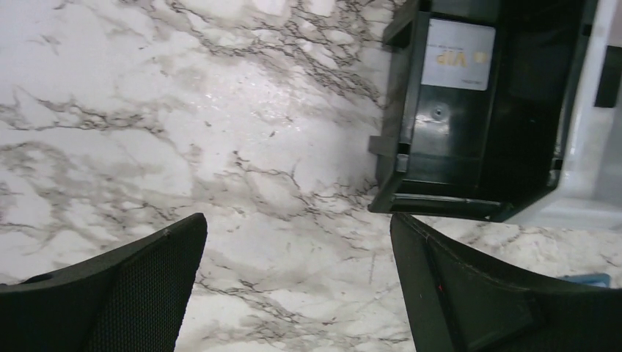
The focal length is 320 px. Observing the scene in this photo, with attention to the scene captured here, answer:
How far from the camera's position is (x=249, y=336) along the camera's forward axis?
30.6 centimetres

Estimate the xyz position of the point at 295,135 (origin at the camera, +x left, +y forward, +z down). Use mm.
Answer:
(16, 279, -39)

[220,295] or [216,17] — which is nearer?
[216,17]

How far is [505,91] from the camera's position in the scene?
0.894 feet

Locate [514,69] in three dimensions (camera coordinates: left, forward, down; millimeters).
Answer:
(-167, 262, -92)

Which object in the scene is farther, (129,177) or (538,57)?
(129,177)

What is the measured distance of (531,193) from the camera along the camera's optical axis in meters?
0.234

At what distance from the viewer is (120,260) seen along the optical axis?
88 millimetres

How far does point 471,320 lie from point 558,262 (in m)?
0.323

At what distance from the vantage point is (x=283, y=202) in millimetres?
288

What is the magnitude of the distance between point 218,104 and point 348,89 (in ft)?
0.369

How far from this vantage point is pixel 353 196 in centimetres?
29.2

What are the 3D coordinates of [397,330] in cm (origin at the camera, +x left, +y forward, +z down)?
(-8.4, 31.7, 15.1)

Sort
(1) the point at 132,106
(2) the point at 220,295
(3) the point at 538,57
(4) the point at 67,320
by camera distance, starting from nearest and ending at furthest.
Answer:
(4) the point at 67,320
(3) the point at 538,57
(1) the point at 132,106
(2) the point at 220,295

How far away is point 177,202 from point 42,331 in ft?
0.764

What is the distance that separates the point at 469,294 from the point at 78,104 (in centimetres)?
31.1

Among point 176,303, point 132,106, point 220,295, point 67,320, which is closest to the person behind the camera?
point 67,320

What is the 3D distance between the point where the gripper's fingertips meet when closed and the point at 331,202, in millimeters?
144

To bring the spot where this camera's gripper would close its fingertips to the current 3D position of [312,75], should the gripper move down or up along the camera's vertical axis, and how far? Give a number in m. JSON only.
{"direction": "up", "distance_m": 0.109}

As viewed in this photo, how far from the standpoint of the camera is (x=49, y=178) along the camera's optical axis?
10.58 inches

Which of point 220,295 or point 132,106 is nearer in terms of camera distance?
point 132,106

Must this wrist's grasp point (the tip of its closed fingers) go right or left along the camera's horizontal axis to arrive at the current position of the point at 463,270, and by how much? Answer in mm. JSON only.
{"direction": "right", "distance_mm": 46}

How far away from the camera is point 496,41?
0.275 m

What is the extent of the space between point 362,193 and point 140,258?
222mm

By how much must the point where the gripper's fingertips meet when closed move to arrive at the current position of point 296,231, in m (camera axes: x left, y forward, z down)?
(0.009, 0.144, 0.029)

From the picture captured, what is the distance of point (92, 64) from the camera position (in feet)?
0.846

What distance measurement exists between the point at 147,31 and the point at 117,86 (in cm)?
5.2
